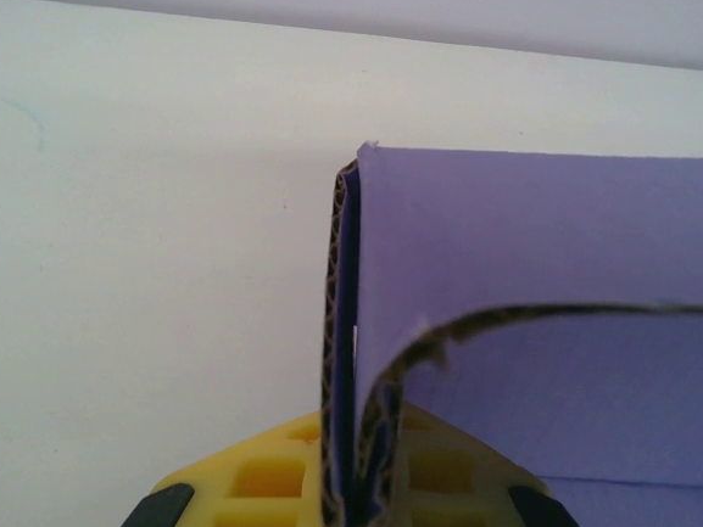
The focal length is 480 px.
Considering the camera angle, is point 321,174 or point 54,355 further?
point 321,174

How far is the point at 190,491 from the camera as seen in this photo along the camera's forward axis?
63 mm

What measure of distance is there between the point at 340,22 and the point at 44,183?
0.870ft

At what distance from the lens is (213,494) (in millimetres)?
62

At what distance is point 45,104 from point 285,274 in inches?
8.05

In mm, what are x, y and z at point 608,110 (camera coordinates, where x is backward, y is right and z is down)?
(-404, 219, -131)

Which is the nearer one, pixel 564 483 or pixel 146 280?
pixel 564 483

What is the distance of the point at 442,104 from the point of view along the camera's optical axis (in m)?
0.37

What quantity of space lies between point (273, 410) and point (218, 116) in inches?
8.17

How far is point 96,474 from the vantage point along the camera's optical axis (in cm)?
20.4

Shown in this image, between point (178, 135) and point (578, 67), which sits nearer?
point (178, 135)

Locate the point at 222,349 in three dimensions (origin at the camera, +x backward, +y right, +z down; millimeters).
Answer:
(-242, -65, 44)

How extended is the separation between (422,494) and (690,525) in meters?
0.11

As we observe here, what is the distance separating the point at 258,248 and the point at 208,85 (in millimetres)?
147

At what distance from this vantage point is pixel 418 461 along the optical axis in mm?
72

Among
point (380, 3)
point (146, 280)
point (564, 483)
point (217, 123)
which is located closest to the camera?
point (564, 483)

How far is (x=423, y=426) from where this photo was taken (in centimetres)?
8.5

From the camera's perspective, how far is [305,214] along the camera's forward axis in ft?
0.97

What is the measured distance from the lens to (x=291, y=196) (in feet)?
0.99

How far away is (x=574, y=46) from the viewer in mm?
432

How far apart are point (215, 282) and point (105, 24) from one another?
0.25 metres

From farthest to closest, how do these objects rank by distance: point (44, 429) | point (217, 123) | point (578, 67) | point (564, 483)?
point (578, 67) > point (217, 123) > point (44, 429) > point (564, 483)

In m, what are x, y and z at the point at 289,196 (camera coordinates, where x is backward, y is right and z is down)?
(-0.301, -0.039, -0.042)
